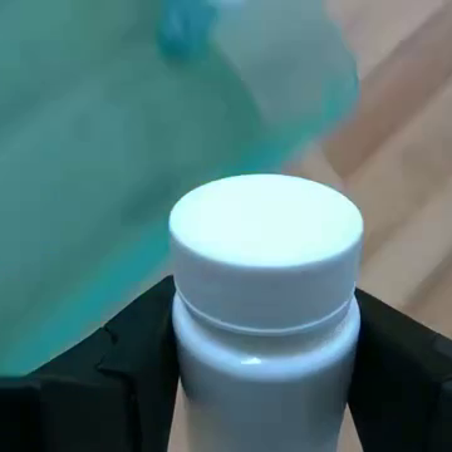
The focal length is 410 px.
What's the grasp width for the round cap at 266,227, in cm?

3.3 centimeters

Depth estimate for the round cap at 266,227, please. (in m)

0.073 meters

